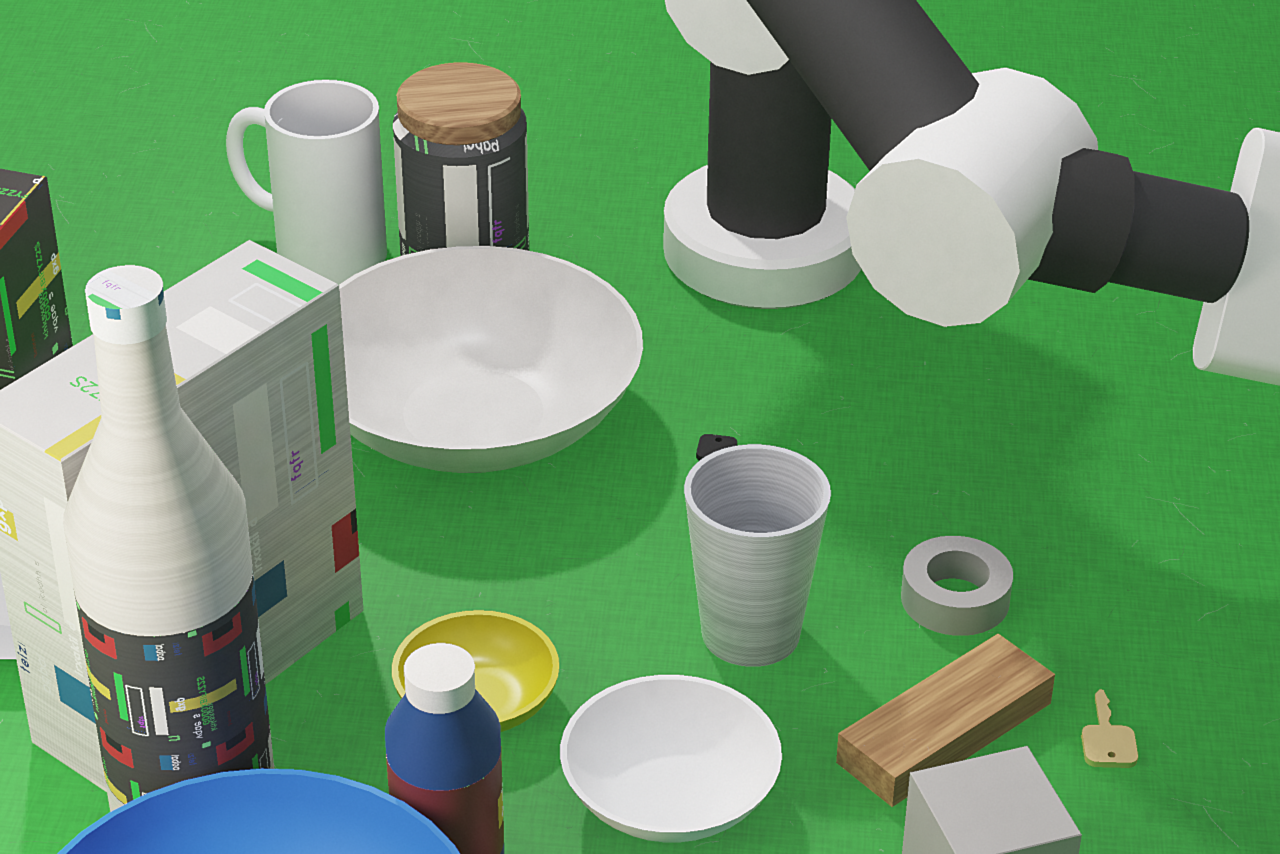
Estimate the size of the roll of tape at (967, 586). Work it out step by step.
Actual size: about 5.5 cm
Edge pixels: (902, 578), (1010, 592)
Size in pixels = sqrt((1010 - 902)^2 + (592 - 578)^2) = 109 px
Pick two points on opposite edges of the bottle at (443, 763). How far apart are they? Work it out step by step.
Actual size: about 8.7 cm
Edge pixels: (440, 644), (446, 836)
Size in pixels = sqrt((446 - 440)^2 + (836 - 644)^2) = 192 px
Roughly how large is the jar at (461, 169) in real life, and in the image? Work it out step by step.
Actual size: about 10.6 cm
Edge pixels: (457, 63), (464, 245)
Size in pixels = sqrt((464 - 457)^2 + (245 - 63)^2) = 182 px
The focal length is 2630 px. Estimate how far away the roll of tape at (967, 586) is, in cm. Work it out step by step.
Distance = focal length * actual size / size in pixels = 2630 * 5.5 / 109 = 132.7 cm
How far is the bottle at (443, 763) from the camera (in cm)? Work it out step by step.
Distance = focal length * actual size / size in pixels = 2630 * 8.7 / 192 = 119.2 cm
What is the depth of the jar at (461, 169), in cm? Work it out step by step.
Distance = focal length * actual size / size in pixels = 2630 * 10.6 / 182 = 153.2 cm
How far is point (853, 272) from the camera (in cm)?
156.4
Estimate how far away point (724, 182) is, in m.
1.53
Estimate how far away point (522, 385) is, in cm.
148.2
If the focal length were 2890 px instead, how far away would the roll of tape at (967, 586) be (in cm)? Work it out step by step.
Distance = focal length * actual size / size in pixels = 2890 * 5.5 / 109 = 145.8 cm
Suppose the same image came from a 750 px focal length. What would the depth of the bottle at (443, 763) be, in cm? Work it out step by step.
Distance = focal length * actual size / size in pixels = 750 * 8.7 / 192 = 34.0 cm
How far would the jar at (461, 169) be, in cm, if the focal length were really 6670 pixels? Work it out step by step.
Distance = focal length * actual size / size in pixels = 6670 * 10.6 / 182 = 388.5 cm
